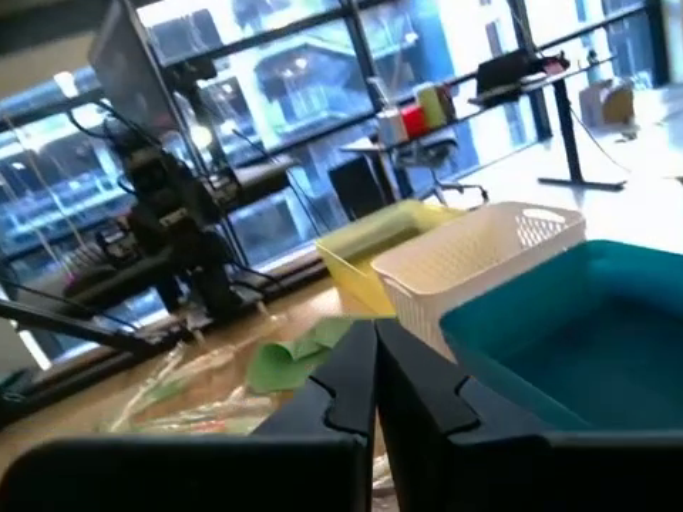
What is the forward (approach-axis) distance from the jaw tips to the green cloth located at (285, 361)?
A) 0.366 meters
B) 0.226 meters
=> A
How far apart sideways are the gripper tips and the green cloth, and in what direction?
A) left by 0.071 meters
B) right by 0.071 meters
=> A
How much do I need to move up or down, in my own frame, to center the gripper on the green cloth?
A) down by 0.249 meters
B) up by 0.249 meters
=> A
